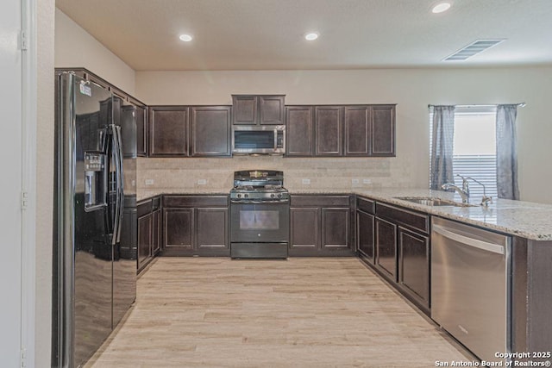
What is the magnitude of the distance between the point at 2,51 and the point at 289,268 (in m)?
3.50

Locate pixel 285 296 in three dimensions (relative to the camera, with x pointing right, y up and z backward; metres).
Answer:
(0.10, -1.14, -3.16)

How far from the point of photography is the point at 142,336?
2.39 m

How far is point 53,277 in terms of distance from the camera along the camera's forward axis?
185 cm

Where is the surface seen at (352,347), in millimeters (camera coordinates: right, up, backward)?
(547, -1174, -2252)

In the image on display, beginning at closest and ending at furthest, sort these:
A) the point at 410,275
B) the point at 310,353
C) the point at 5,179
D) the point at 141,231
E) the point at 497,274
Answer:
the point at 5,179, the point at 497,274, the point at 310,353, the point at 410,275, the point at 141,231

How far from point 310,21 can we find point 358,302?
117 inches

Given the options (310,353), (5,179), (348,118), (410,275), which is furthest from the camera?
(348,118)

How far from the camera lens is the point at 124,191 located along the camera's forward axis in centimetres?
256

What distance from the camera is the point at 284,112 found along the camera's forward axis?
4.74 meters

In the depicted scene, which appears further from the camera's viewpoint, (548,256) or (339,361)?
(339,361)

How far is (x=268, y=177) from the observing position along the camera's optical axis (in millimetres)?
5117

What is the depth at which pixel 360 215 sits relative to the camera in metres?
4.37

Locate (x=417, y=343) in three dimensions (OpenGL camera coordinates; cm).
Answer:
(104, -118, -232)

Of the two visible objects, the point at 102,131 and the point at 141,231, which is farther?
the point at 141,231

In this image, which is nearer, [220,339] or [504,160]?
[220,339]

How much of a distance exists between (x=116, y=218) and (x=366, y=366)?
6.60 feet

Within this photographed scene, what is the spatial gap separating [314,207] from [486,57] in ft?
10.9

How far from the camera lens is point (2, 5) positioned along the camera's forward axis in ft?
4.67

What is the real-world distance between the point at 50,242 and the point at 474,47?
5074 millimetres

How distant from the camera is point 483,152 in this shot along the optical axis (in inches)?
199

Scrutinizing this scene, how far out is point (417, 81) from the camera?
5.14 m

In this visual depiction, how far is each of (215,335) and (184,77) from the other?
4126 mm
